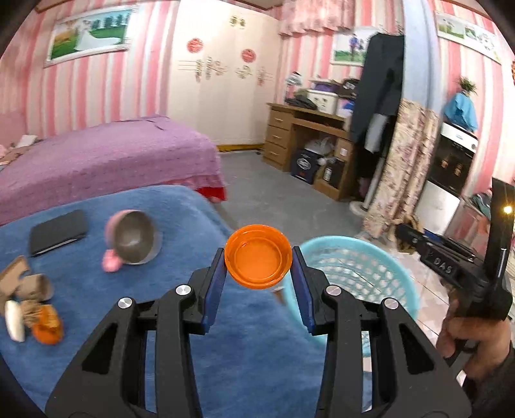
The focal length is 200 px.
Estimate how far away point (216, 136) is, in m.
2.42
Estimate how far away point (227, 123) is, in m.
2.42
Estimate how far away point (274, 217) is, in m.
1.33
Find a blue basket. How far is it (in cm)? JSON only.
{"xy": [370, 267], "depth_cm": 35.0}
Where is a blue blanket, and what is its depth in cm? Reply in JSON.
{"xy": [102, 295], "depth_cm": 18.3}
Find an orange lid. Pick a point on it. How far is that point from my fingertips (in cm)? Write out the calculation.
Where the fingertips would meet: at (257, 256), depth ≈ 13.1 cm
Orange lid: at (257, 256), depth ≈ 11.7 cm
Forward = object depth - fingertip depth = 11.7 - 13.1 = -1.4 cm
Right of the fingertips ≈ 0.1 cm
Down from the fingertips ≈ -0.4 cm
Straight-line distance = sqrt(forward^2 + right^2 + down^2) = sqrt((-1.4)^2 + 0.1^2 + (-0.4)^2) = 1.5 cm
